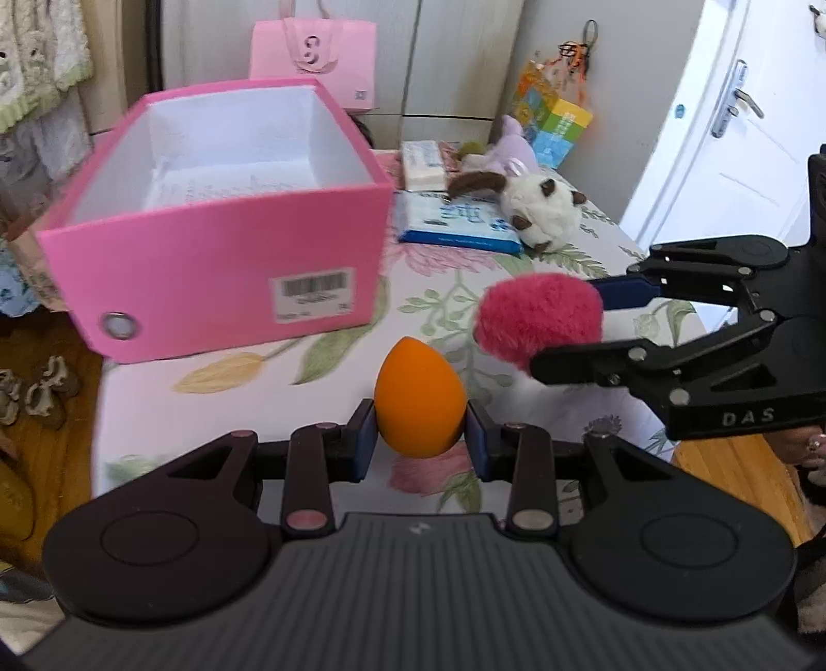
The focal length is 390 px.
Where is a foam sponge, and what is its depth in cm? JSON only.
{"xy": [419, 399], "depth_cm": 14.3}
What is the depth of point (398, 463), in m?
0.206
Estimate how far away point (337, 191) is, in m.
0.184
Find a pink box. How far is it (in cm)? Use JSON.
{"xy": [227, 218], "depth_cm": 16.9}
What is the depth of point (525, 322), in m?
0.172
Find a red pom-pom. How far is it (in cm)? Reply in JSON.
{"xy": [531, 313], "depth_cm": 17.1}
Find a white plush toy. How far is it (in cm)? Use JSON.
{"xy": [543, 208], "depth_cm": 33.9}
